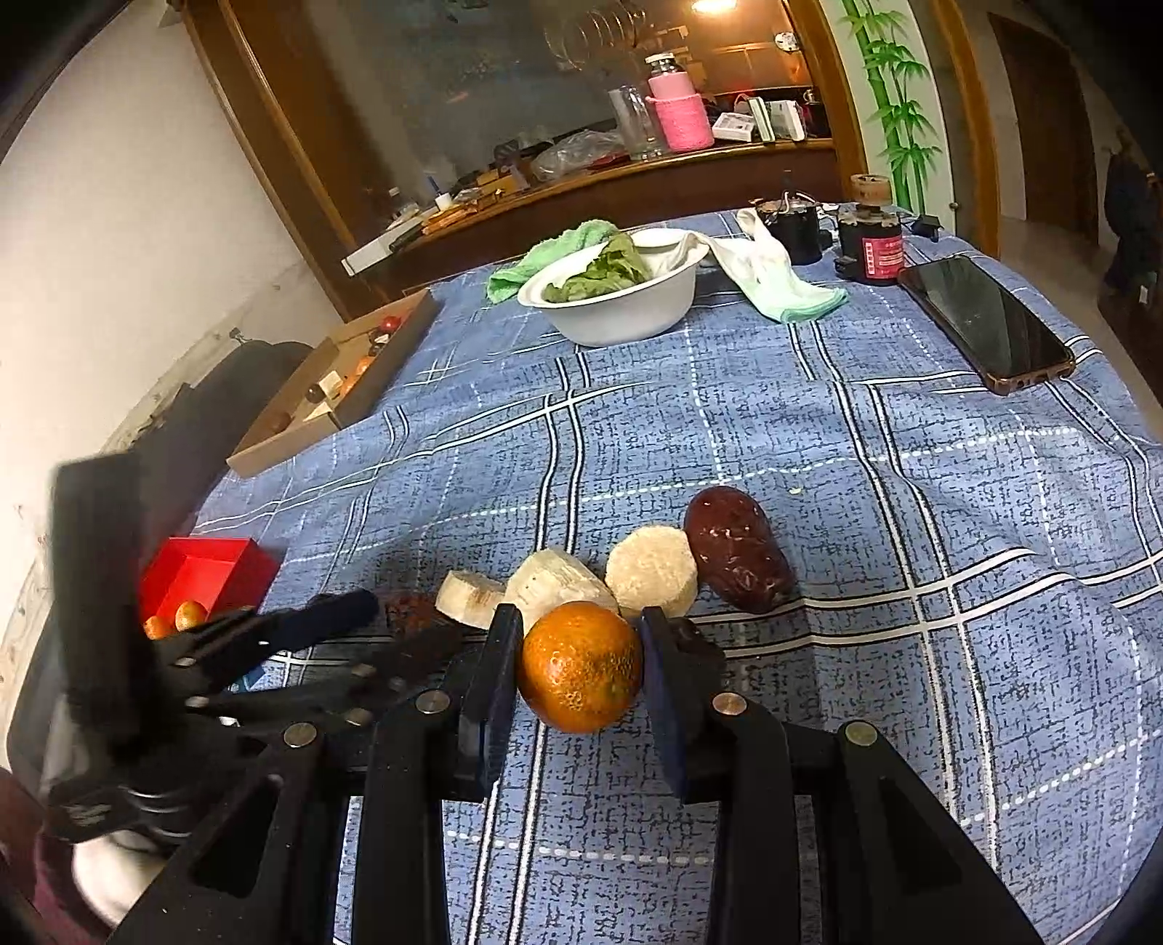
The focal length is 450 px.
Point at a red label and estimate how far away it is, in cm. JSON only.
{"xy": [869, 255], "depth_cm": 25.4}
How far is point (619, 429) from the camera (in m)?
0.24
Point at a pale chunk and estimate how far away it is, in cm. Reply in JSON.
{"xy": [557, 582], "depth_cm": 15.1}
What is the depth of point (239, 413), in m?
1.02
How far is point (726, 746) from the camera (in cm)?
6.8
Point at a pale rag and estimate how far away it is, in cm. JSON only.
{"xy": [771, 280], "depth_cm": 27.6}
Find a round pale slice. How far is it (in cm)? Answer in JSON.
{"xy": [653, 571], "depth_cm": 15.2}
